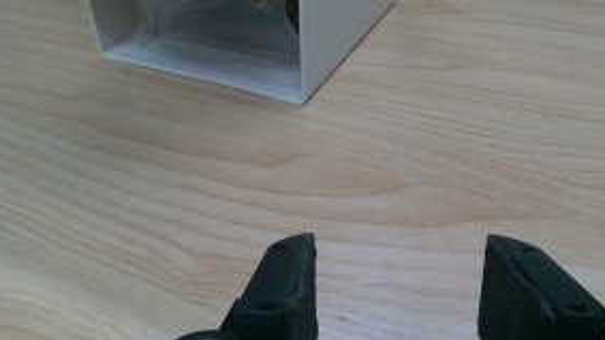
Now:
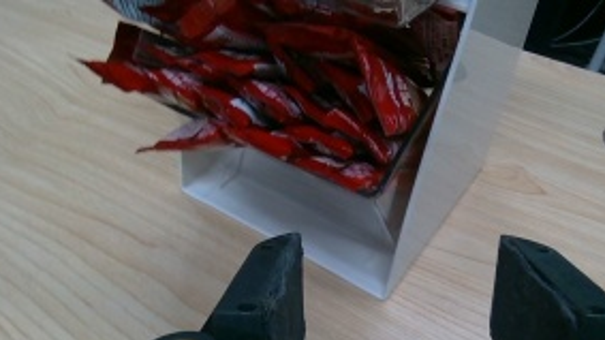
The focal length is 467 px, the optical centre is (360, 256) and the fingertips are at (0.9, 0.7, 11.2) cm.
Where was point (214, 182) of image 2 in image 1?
[134, 45]
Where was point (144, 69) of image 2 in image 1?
out of view
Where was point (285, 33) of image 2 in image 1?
out of view
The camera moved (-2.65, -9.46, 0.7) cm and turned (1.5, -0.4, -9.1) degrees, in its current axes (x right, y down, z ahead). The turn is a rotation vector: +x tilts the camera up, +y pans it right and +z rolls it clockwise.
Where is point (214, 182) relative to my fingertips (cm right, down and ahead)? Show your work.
Same point in image 1: (134, 45)
Lens distortion: small
Without the rotation = (134, 45) rotated by (-1.5, 0.4, 9.1) degrees = (175, 28)
Shift in y = 28 − 182 = -154 px
Pixels from centre = 28 − 256 = -228 px
Depth = (focal length × move down − pixels from centre × move ahead) ÷ shift = (467 × (-9.46) − (-228) × 0.7) ÷ (-154) = (-4417.82 − (-159.6)) ÷ (-154) = -4258.22 ÷ (-154) = 27.7 cm
Right of the camera = (x − centre x) × depth ÷ focal length = (214 − 360) × 27.7 ÷ 467 = -8.7 cm
Down from the camera = (y − centre y) × depth ÷ focal length = (182 − 256) × 27.7 ÷ 467 = -4.4 cm
From the fingertips = (right, down, depth) − fingertips = (-8.7, -4.4, 27.7) − (0.9, 0.7, 11.2) = (-9.6, -5.1, 16.5) cm
Is that point where the fingertips would close? no
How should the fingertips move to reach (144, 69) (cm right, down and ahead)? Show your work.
Same point in image 1: out of view, so can't triangulate
Depth by eye ≈ 17.6 cm
Right of the camera = (x − centre x) × depth ÷ focal length = (144 − 360) × 17.6 ÷ 467 = -8.1 cm
Down from the camera = (y − centre y) × depth ÷ focal length = (69 − 256) × 17.6 ÷ 467 = -7.0 cm
From the fingertips = (right, down, depth) − fingertips = (-8.1, -7.0, 17.6) − (0.9, 0.7, 11.2) = (-9.0, -7.7, 6.4) cm
Is that point where the fingertips would close? no
